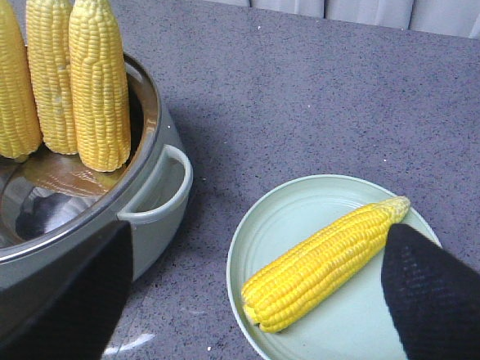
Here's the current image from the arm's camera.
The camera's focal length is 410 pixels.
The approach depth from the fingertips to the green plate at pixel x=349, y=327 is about 172 millimeters.
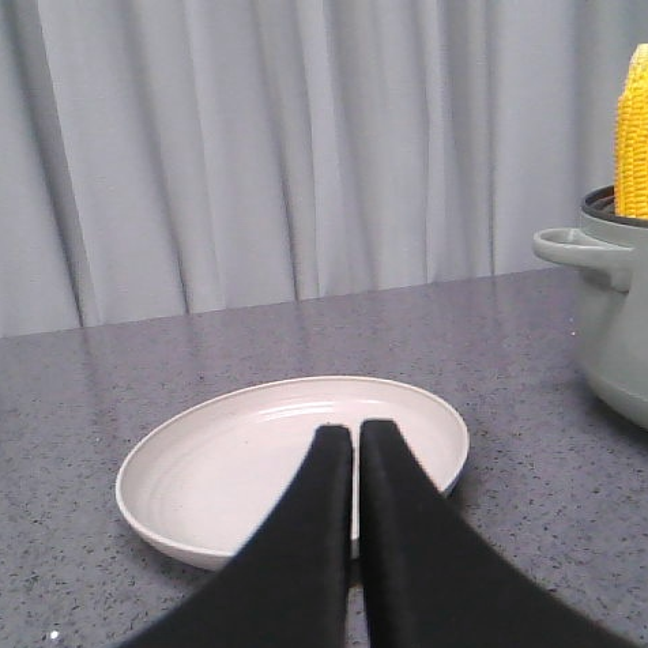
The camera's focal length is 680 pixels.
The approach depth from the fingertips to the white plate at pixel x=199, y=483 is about 227 millimeters.
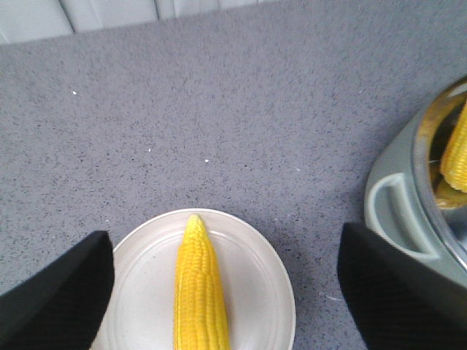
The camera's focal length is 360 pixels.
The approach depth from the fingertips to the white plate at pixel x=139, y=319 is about 177 millimeters.
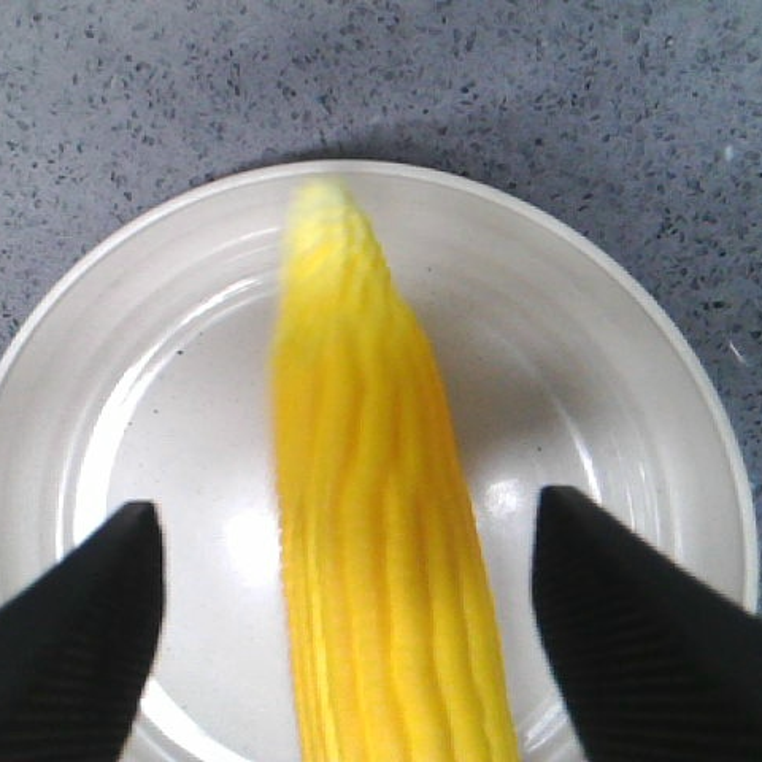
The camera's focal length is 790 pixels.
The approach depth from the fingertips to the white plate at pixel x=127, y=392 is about 92 millimeters.
